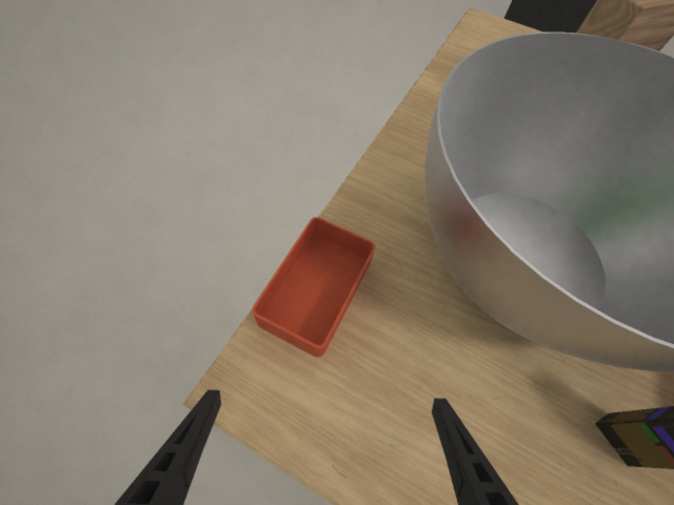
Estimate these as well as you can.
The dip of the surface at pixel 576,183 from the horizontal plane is 58°.
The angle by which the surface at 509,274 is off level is 86°.
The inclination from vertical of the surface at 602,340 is 6°.
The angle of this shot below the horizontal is 60°.
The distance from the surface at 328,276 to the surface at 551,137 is 8 inches.
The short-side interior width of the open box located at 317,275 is 2 inches.
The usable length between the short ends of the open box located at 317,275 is 3 inches.
